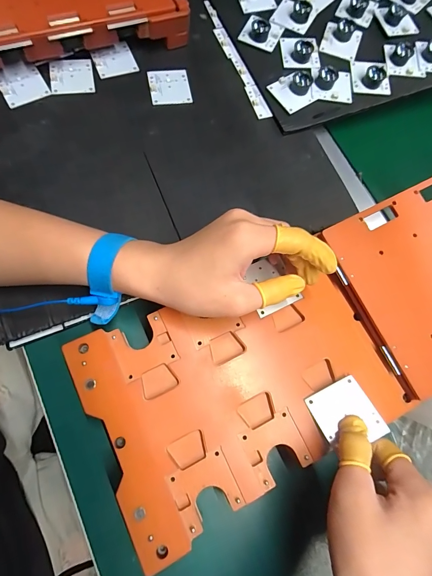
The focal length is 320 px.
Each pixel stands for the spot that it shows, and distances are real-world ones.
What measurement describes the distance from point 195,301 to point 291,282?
2.90 inches

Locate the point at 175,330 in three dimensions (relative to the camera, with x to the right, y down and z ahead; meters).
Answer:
(-0.033, 0.036, 0.264)

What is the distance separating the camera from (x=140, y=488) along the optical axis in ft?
0.744

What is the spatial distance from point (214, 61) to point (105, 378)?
0.376 meters

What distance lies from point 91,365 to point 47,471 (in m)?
0.311

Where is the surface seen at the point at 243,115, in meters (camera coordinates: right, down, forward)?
(0.031, -0.194, 0.359)

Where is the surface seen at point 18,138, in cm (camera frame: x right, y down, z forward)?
(-19.5, -14.8, 31.4)

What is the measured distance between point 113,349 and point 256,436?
0.430 ft

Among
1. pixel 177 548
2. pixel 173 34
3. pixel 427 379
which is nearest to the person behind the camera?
pixel 177 548

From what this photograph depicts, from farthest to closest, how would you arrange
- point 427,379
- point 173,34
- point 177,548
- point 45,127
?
point 173,34, point 45,127, point 427,379, point 177,548

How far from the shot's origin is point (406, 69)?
14.81 inches

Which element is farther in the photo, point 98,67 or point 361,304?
point 98,67

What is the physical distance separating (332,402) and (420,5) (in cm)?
49.8

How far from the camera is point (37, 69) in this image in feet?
1.129

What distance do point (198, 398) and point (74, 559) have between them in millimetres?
304

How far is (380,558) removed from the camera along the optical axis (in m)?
0.176

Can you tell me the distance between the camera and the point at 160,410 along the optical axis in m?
0.244

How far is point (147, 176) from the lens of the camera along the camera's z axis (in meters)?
0.324

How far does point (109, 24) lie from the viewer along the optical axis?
0.324 meters

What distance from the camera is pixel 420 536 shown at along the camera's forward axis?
7.15 inches

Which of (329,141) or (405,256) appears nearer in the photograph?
(405,256)

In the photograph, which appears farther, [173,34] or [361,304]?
[173,34]

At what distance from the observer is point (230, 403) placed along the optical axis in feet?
0.820
